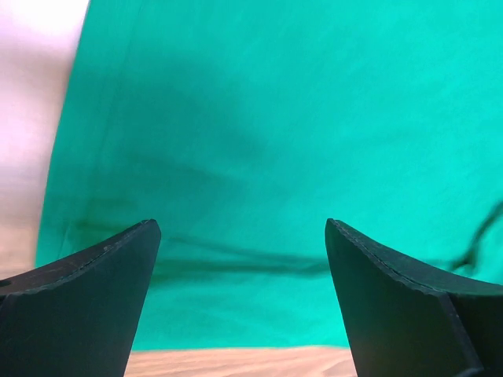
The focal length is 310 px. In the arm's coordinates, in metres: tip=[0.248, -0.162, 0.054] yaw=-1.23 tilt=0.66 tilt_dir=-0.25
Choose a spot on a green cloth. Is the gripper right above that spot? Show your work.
Green cloth: pixel (236, 122)
Spot straight below the gripper: (213, 195)
Error right in the image ≈ 0.016 m
Error up in the image ≈ 0.044 m
Image right, in the arm's axes = (cos(yaw), sin(yaw)) = (cos(-1.23), sin(-1.23)) = (0.334, -0.942)
Image up, in the arm's axes = (-sin(yaw), cos(yaw)) = (0.942, 0.334)
Move = error right × image right + error up × image up = 0.016 × (0.334, -0.942) + 0.044 × (0.942, 0.334) = (0.047, 0.000) m
New position = tip + move = (0.248, -0.162) + (0.047, 0.000) = (0.295, -0.162) m
Distance to move = √(0.047² + 0.000²) = 0.047 m
Lined up (within 0.02 m)? 0.047 ≥ 0.02, so no
